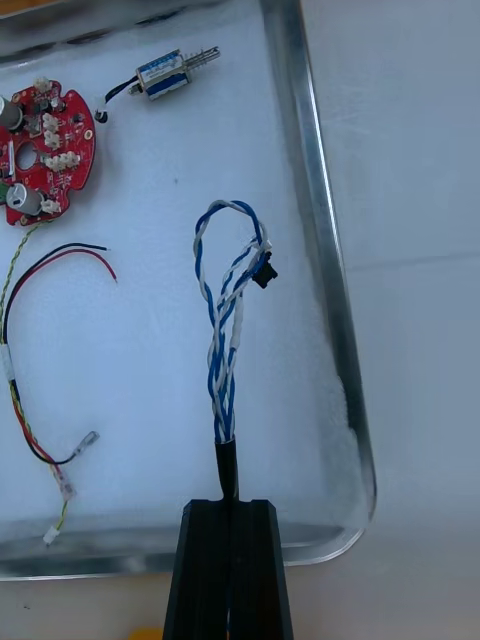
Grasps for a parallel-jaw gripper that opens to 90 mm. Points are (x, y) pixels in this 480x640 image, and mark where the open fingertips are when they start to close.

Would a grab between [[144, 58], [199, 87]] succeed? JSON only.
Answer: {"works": true}

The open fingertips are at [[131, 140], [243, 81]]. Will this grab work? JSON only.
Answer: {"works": false, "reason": "misses"}

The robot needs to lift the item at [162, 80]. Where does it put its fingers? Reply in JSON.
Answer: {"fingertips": [[170, 47], [190, 97]]}

